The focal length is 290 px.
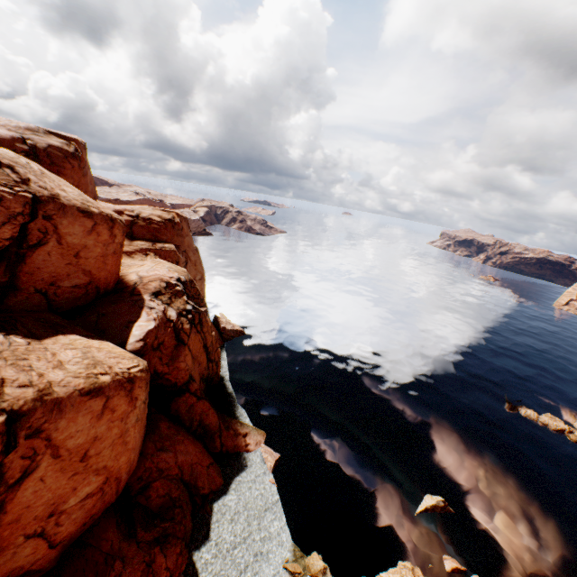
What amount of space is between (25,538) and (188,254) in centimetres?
4220

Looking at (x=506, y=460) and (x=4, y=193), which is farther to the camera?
(x=506, y=460)

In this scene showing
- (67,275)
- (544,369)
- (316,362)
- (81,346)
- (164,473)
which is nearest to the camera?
(81,346)

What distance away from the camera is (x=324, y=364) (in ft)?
159

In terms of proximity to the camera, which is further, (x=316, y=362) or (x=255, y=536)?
(x=316, y=362)

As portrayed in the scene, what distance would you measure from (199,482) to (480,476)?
3077cm

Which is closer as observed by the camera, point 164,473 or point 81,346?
point 81,346

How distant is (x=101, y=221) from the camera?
26.4m

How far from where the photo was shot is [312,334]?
57688mm

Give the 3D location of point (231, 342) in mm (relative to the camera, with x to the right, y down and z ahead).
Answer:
(-9984, 9355, 50312)

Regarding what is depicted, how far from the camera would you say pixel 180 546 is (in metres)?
19.7

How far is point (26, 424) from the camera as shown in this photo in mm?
14305

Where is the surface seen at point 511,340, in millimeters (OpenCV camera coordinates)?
(54769, 12724, 70812)

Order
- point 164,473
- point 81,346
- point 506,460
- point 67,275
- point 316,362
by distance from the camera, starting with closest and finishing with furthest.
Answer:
point 81,346, point 164,473, point 67,275, point 506,460, point 316,362

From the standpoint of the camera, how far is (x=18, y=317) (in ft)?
60.3

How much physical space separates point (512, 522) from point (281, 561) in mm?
23398

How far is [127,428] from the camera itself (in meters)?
19.4

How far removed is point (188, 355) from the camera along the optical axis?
94.6 ft

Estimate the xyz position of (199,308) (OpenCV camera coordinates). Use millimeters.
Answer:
(-10062, 2298, 32688)

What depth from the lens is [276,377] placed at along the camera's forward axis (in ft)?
142

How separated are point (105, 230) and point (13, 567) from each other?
23.4 m

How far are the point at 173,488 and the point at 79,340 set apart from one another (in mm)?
12777

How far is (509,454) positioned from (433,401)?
10240 mm
